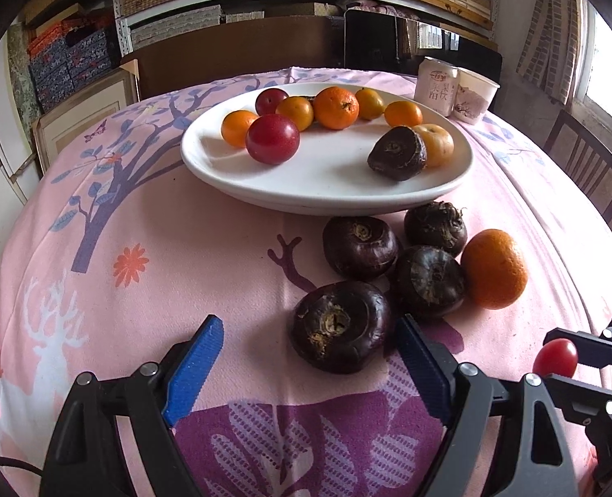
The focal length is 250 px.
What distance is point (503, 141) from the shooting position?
0.27 metres

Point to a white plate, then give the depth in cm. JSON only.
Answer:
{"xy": [324, 184], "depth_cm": 17.3}

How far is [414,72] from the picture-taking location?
1.74m

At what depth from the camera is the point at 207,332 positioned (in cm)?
9.6

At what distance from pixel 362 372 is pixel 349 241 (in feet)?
0.22

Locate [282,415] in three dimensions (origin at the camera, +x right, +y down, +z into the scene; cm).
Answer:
(-1.1, 7.4, 9.3)

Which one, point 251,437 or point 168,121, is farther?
point 168,121

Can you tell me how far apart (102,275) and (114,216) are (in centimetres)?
6.3

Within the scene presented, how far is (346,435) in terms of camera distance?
0.09 meters

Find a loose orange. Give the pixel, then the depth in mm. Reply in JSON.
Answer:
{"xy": [494, 268], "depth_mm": 102}

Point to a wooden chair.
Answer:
(590, 164)

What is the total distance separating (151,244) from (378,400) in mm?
168

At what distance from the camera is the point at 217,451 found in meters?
0.08

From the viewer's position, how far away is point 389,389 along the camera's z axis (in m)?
0.10

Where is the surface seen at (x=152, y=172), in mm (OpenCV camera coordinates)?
(-150, -75, 205)

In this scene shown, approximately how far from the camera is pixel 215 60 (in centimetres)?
75.2

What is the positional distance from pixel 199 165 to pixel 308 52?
3.284 ft

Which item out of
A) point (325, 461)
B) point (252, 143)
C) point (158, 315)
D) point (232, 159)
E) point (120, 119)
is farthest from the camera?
point (120, 119)

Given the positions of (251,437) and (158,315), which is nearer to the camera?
(251,437)

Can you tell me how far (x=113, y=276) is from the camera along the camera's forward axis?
135mm
